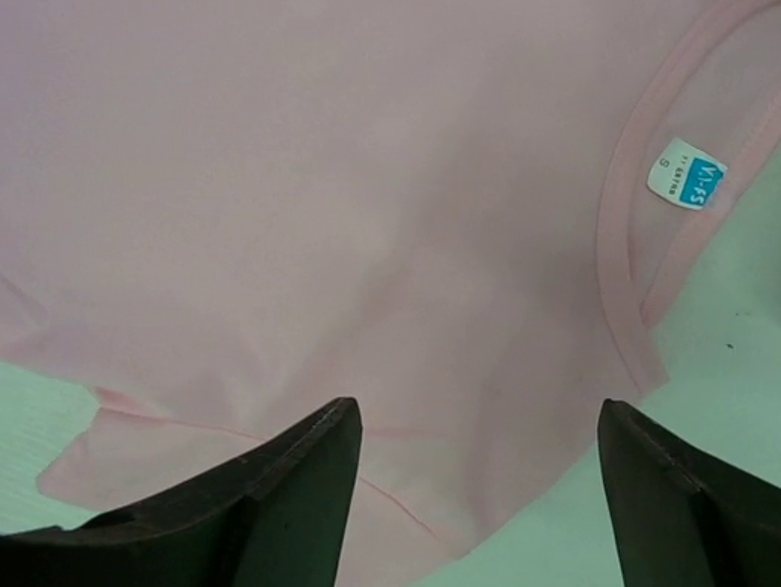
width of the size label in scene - 3 cm.
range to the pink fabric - 24 cm.
